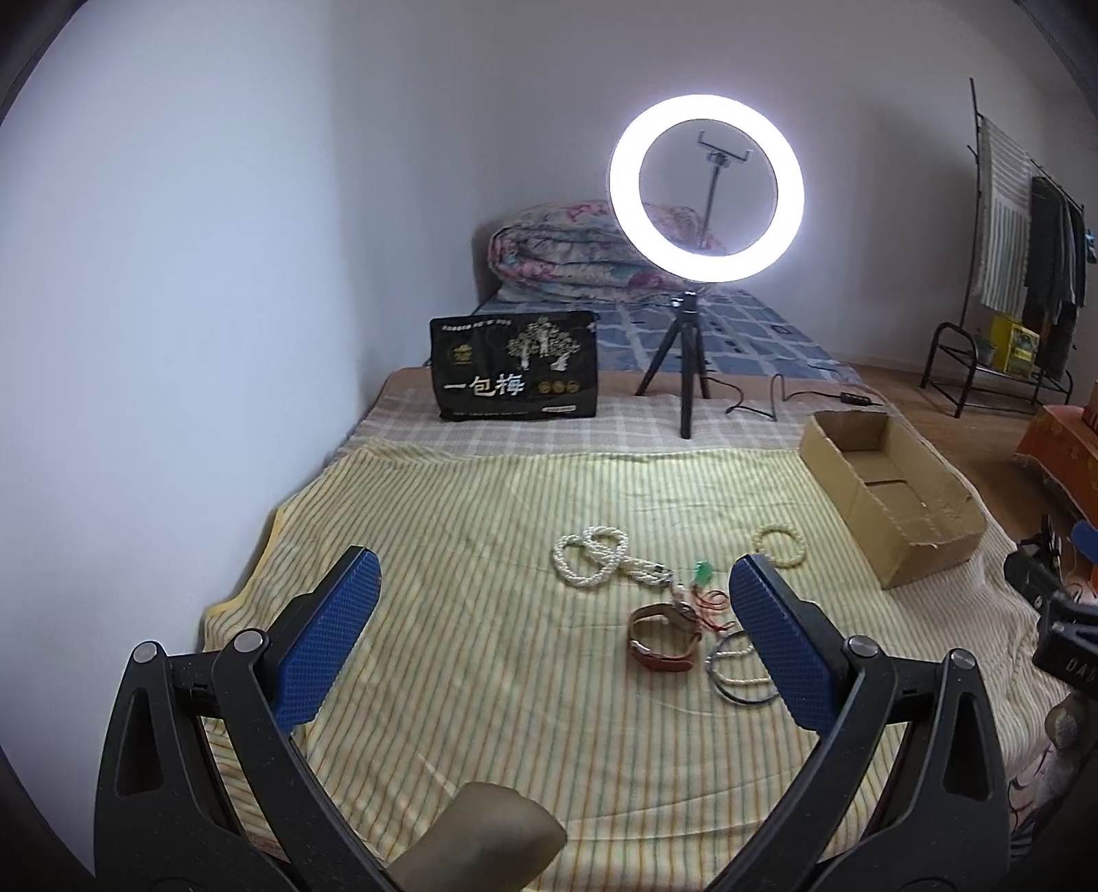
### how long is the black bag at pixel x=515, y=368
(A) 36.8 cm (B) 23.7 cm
(B) 23.7 cm

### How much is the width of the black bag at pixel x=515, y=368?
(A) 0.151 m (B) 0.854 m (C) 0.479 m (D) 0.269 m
(A) 0.151 m

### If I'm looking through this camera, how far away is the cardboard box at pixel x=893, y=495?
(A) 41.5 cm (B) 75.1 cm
(A) 41.5 cm

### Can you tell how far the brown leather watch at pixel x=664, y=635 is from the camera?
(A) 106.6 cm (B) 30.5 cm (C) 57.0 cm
(B) 30.5 cm

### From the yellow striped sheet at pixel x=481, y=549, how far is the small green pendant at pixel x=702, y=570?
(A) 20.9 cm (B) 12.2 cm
(A) 20.9 cm

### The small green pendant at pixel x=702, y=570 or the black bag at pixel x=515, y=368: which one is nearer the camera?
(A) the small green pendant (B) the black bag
(A) the small green pendant

